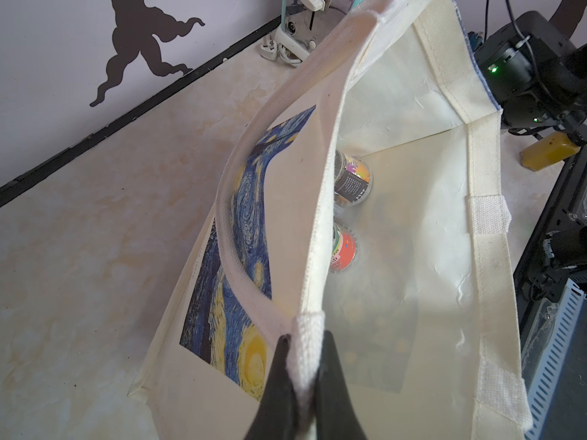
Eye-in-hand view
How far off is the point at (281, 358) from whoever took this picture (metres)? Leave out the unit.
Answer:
0.082
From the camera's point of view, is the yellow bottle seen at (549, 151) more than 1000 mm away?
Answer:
No
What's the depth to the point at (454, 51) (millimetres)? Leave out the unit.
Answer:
193
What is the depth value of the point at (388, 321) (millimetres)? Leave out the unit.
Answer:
300
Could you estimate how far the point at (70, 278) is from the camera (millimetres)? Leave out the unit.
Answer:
362
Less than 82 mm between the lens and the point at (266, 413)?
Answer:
Yes
